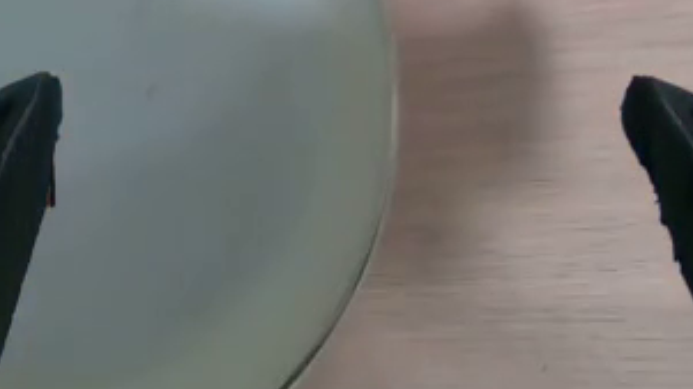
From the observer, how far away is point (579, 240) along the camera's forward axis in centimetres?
15.1

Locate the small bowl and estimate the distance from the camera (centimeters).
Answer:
(19, 47), 15.5 centimeters

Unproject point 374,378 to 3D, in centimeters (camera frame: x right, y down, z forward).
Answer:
(0.5, 3.4, 14.8)

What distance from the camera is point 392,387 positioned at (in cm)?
14.8

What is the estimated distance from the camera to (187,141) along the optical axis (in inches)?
6.01

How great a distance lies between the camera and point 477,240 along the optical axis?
0.151 m

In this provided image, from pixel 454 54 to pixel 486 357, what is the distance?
0.197 feet

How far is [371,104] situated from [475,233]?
3.2 centimetres

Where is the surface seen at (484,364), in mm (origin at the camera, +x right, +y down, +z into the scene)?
(25, 31, 148)

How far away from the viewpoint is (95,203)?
0.496ft

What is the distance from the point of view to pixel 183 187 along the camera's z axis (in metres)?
0.152

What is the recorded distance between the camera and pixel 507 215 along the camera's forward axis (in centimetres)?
15.2

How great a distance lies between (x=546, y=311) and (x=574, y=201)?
22mm

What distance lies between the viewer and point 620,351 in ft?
0.490

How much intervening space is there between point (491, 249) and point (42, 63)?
100mm
